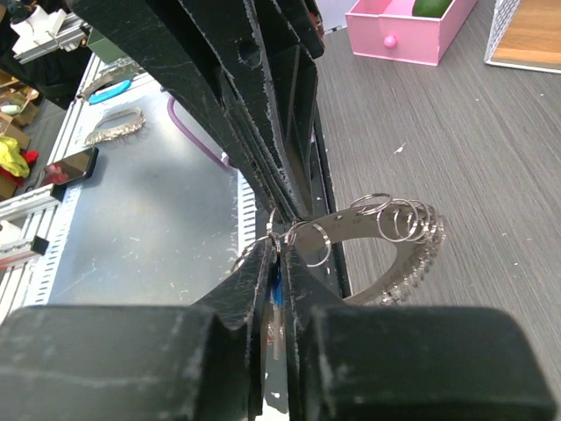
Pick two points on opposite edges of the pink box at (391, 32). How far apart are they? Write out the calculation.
Actual size ≈ 16.5 cm
Edge pixels: (348, 32), (457, 32)
Size in the image = 457 − 348 = 109 px
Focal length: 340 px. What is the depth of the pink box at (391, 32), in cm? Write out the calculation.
Distance from the camera = focal length × actual size ÷ size in the image = 340 × 16.5 ÷ 109 = 51.5 cm
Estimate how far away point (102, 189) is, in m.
0.641
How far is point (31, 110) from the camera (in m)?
2.769
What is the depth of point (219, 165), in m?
0.562
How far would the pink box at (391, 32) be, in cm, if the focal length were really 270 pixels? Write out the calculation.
Distance from the camera = focal length × actual size ÷ size in the image = 270 × 16.5 ÷ 109 = 40.9 cm
